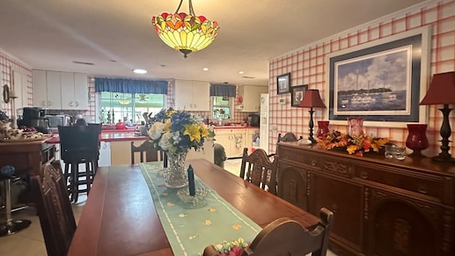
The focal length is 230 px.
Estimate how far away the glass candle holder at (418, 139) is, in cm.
187.7
